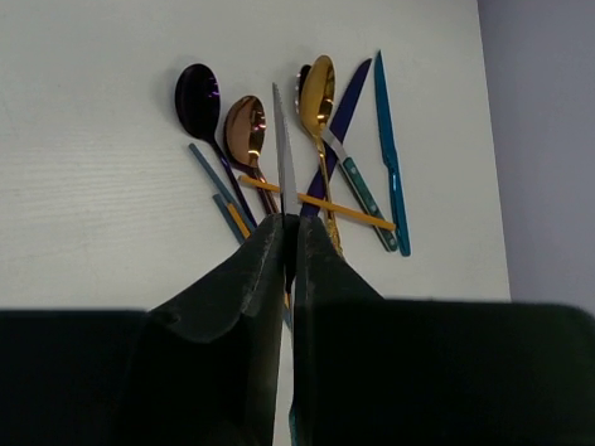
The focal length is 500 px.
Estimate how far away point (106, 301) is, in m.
0.30
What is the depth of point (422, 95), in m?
0.56
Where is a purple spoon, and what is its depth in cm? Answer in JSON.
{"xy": [197, 101], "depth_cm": 33.2}
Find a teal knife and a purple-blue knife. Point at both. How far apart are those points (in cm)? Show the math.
Teal knife: pixel (387, 130), depth ≈ 50.3 cm
Purple-blue knife: pixel (349, 101), depth ≈ 46.5 cm
Difference across the image ≈ 4.8 cm
Depth difference = 50.3 - 46.5 = 3.8 cm
Total distance = √(difference across the image² + depth difference²) = √(4.8² + 3.8²) = 6.1 cm
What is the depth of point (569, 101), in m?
0.65
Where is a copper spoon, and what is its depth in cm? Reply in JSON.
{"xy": [246, 130], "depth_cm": 34.9}
